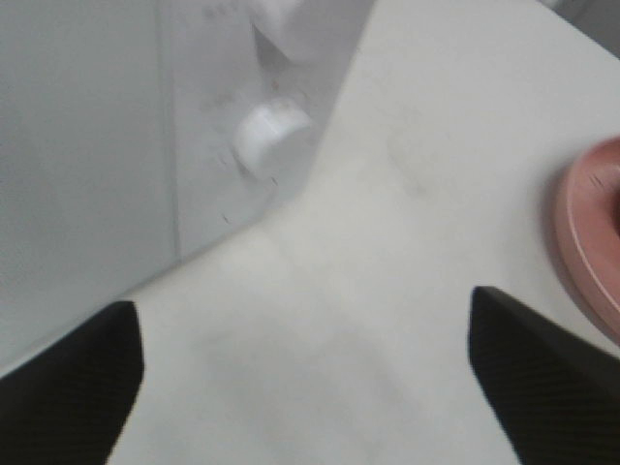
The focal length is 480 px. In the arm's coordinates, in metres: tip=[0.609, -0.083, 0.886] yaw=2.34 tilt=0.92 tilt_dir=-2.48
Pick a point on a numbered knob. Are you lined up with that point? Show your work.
Numbered knob: pixel (274, 133)
Spot straight below the gripper: (260, 426)
Error right in the picture: about -0.008 m (as if seen from straight overhead; perspective puts the point's pixel right of the landing spot)
Error up in the picture: about 0.101 m
Picture right, in the arm's axes = (cos(yaw), sin(yaw)) = (cos(2.34), sin(2.34)) = (-0.696, 0.718)
Picture up, in the arm's axes = (-sin(yaw), cos(yaw)) = (-0.718, -0.696)
Move = error right * picture right + error up * picture up = -0.008 * (-0.696, 0.718) + 0.101 * (-0.718, -0.696) = (-0.067, -0.076) m
Target = tip + move = (0.609, -0.083) + (-0.067, -0.076) = (0.542, -0.159) m
Distance to move = sqrt((-0.067)^2 + (-0.076)^2) = 0.101 m
Lined up (within 0.02 m)? 0.101 >= 0.02, so no
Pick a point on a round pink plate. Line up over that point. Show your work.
Round pink plate: pixel (588, 199)
Spot straight below the gripper: (260, 426)
Error right in the picture: about 0.253 m
Error up in the picture: about 0.172 m
Picture right, in the arm's axes = (cos(yaw), sin(yaw)) = (cos(2.34), sin(2.34)) = (-0.696, 0.718)
Picture up, in the arm's axes = (-sin(yaw), cos(yaw)) = (-0.718, -0.696)
Move = error right * picture right + error up * picture up = 0.253 * (-0.696, 0.718) + 0.172 * (-0.718, -0.696) = (-0.300, 0.062) m
Target = tip + move = (0.609, -0.083) + (-0.300, 0.062) = (0.309, -0.021) m
Distance to move = sqrt((-0.300)^2 + 0.062^2) = 0.306 m
Lined up before moving (within 0.02 m)? 0.306 >= 0.02, so no
